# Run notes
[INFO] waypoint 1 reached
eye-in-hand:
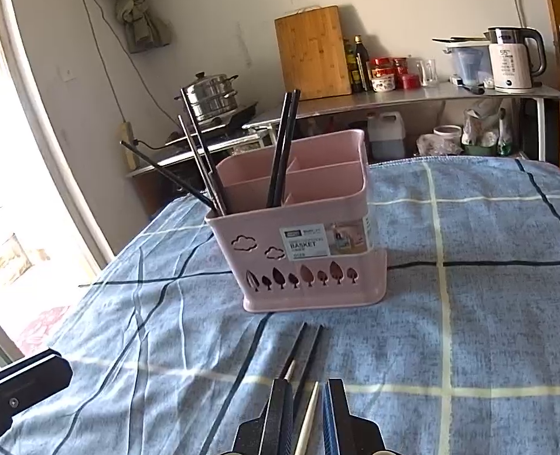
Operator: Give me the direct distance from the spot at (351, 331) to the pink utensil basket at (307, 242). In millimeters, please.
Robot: 85 mm
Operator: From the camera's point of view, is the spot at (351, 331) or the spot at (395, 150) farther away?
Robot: The spot at (395, 150)
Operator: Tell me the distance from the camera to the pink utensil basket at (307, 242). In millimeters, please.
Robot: 310 mm
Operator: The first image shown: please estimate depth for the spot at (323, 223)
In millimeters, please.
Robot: 296 mm
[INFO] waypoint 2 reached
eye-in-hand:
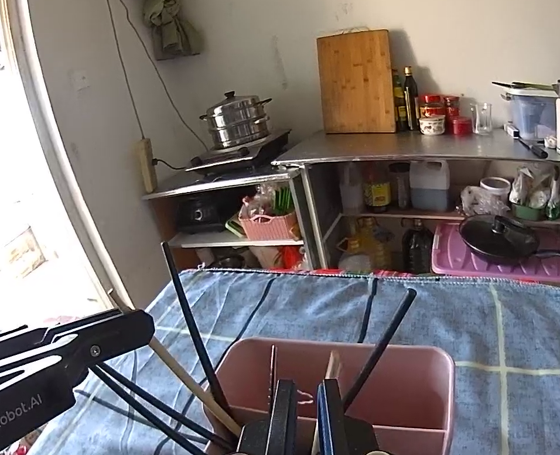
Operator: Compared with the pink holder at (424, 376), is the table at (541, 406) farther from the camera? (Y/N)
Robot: Y
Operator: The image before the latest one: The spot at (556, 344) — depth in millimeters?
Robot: 206 mm
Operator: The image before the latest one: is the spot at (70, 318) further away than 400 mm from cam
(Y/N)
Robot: Y
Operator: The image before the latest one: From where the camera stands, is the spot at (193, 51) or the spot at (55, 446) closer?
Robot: The spot at (55, 446)
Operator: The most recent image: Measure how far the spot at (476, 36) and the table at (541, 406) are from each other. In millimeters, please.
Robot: 1390 mm
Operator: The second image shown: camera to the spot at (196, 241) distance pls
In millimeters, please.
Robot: 1577 mm
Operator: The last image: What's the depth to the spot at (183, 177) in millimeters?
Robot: 1530 mm
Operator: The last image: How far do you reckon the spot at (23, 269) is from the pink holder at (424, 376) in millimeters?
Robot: 4300 mm
